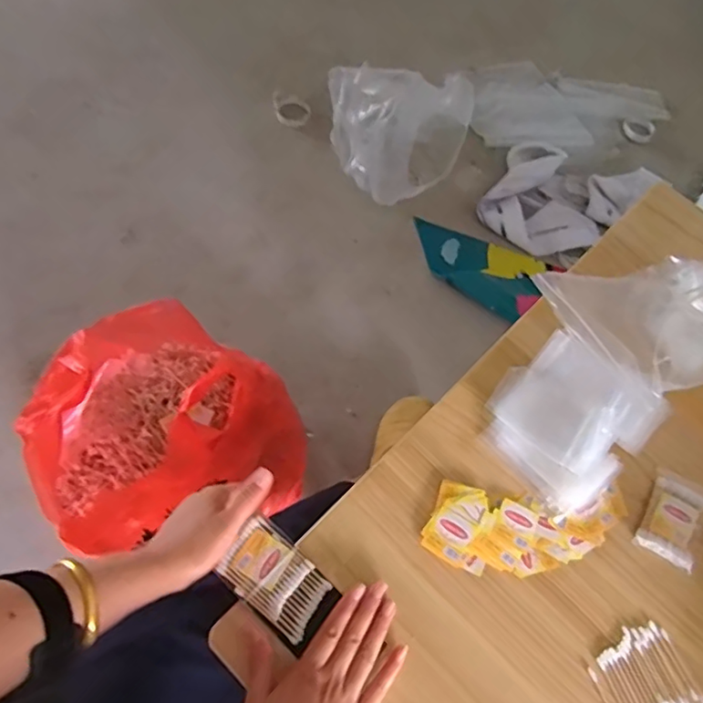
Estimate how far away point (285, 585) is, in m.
0.507
